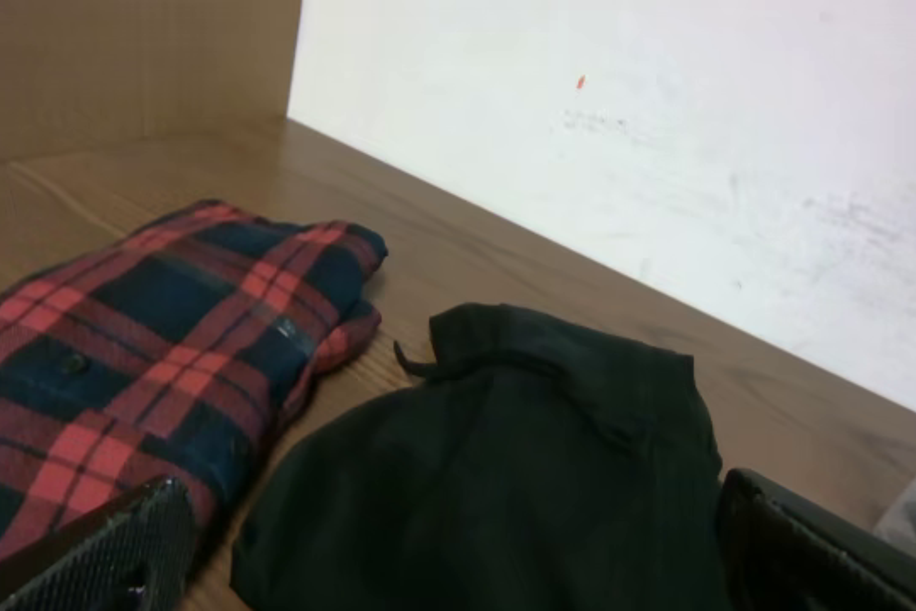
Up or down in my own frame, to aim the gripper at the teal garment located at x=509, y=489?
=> down
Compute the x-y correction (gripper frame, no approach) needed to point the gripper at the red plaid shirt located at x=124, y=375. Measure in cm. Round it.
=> left 14; down 6
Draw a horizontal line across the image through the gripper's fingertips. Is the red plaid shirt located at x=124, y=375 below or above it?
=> above
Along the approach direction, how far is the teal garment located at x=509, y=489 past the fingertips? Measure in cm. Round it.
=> 12
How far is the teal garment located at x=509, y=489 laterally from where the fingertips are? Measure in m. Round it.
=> right 0.03
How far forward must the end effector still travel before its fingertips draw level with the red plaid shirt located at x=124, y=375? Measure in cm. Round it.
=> 13
